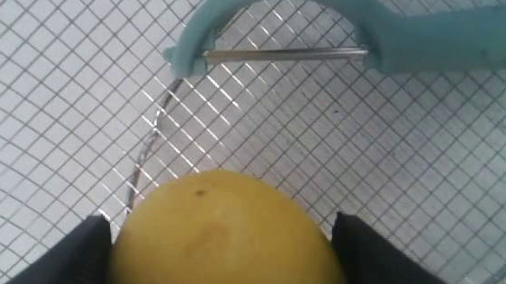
Compared with the jaws, is the teal peeler on the left or the right?

right

In the tool frame, what's the up/down move from the current aim to the teal peeler? In millimeters, please. A rough figure will do.

up by 49 mm

How long is a straight line from the fingertips to the lemon? In millimeters, please. A rough figure will do.

~34 mm

Give me the depth of the teal peeler. In millimeters, please. A rough figure will do.

~139 mm

